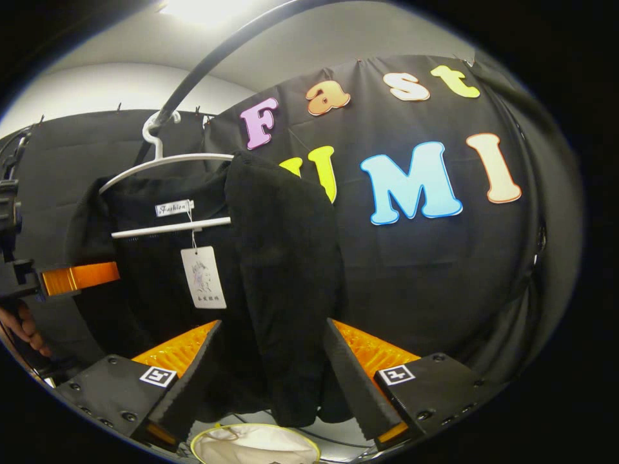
The estimated depth of the paper tag at pixel (204, 277) from the camera is twenty-two centimetres.
Between the paper tag at pixel (204, 277) and pixel (207, 227), the distance is seven centimetres.
A string stretched from pixel (209, 289) to pixel (286, 246) would measure twelve centimetres.
Of pixel (362, 312) and pixel (209, 289), the lower depth value goes to pixel (209, 289).
The distance from the camera to pixel (286, 246) is twenty centimetres.
Pixel (252, 293) sits nineteen centimetres from the camera.
From the viewpoint of this photo, pixel (207, 227) is twenty-two centimetres away.
